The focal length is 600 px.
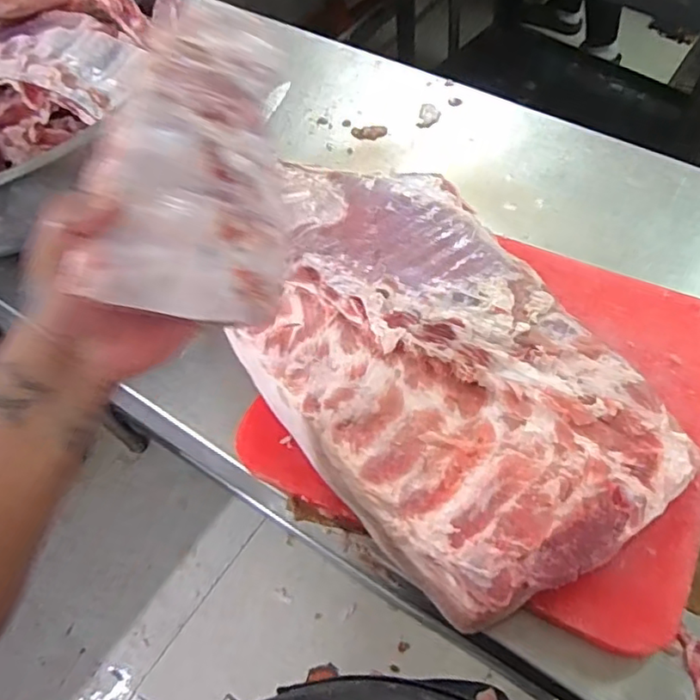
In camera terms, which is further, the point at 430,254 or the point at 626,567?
the point at 430,254

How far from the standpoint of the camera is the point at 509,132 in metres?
0.768

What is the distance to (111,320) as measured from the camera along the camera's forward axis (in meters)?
0.371

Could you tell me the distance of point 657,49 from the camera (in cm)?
225.1

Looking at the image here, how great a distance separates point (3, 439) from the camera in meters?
0.361

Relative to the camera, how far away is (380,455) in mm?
479

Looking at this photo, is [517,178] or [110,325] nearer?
[110,325]

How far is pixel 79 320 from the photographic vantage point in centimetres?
36.1

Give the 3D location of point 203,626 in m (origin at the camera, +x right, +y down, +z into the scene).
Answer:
(-0.316, 0.617, 1.405)

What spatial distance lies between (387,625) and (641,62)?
7.275ft

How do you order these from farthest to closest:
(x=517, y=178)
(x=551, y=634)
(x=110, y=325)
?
(x=517, y=178) > (x=551, y=634) > (x=110, y=325)

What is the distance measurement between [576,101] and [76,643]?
2142 millimetres

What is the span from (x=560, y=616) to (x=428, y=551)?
115 millimetres

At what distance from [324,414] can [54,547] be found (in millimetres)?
1255

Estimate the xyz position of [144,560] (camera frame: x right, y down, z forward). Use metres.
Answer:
(-0.459, 0.480, 1.452)

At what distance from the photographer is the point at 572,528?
1.381 feet

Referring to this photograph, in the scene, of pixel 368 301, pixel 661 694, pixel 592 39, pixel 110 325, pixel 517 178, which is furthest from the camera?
pixel 592 39

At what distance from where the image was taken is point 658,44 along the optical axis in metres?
2.277

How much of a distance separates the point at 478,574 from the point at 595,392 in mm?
177

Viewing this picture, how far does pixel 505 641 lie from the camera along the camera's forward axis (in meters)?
0.489

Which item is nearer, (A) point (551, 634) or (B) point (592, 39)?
(A) point (551, 634)

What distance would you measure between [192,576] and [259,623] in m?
0.189

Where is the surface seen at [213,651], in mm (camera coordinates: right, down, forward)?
(-289, 664, 1383)
